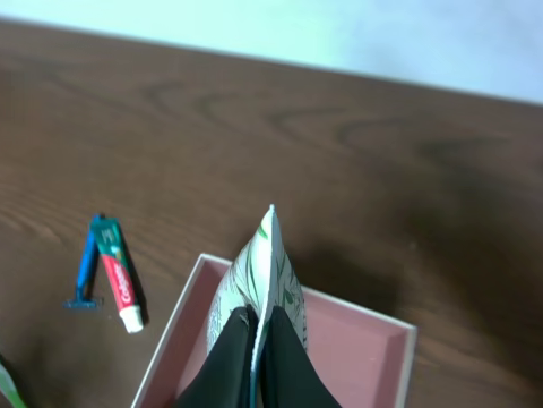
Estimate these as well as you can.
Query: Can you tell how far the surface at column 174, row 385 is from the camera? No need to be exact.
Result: 14 inches
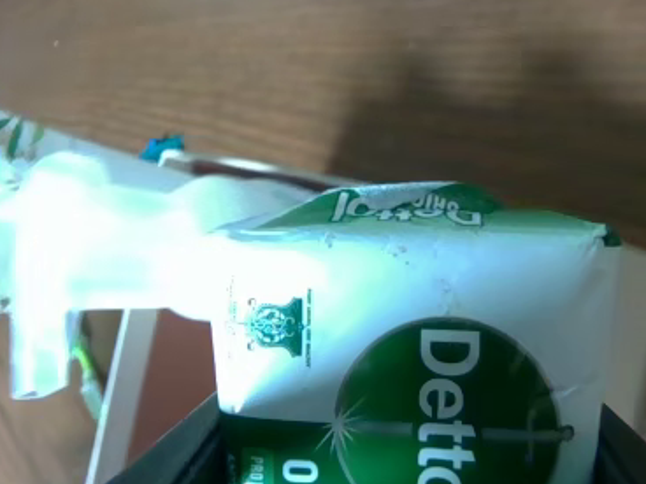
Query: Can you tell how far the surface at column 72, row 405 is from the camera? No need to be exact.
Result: 20 inches
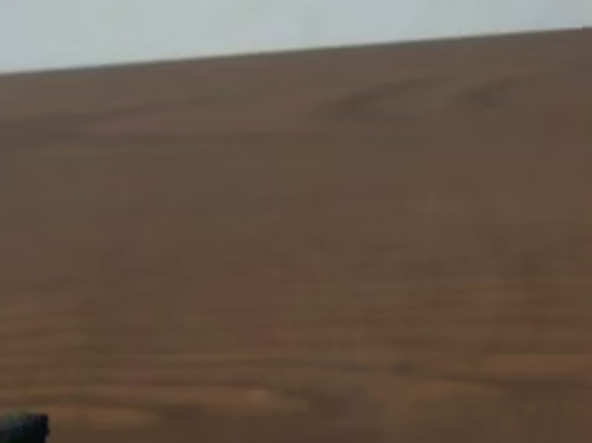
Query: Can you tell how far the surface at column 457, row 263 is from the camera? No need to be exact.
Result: 15 inches
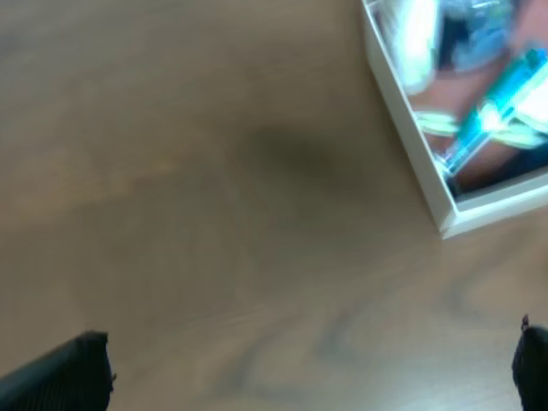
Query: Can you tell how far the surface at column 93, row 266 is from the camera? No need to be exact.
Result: 18 inches
